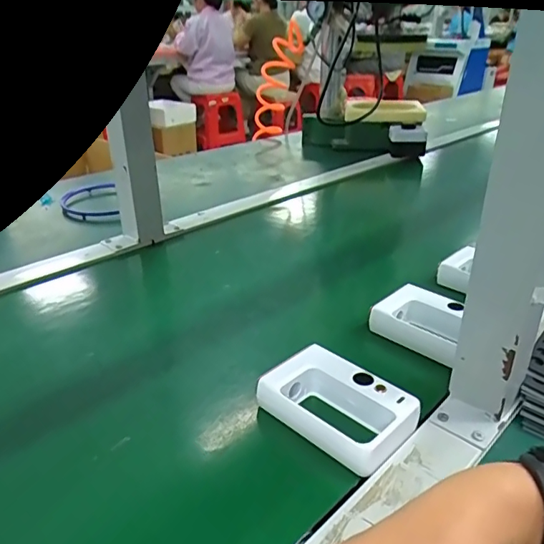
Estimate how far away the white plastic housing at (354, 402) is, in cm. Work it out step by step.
Endpoints: (281, 363), (399, 446)
Physical size ≈ 9.9 cm
Apparent size = √((399 − 281)² + (446 − 363)²) = 144 px
Focal length ≈ 490 px
Depth = focal length × physical size / apparent size = 490 × 9.9 / 144 = 33.7 cm
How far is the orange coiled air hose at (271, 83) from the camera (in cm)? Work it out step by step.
Endpoints: (293, 20), (262, 136)
Physical size ≈ 22.7 cm
Apparent size = √((293 − 262)² + (136 − 20)²) = 120 px
Depth = focal length × physical size / apparent size = 490 × 22.7 / 120 = 92.7 cm
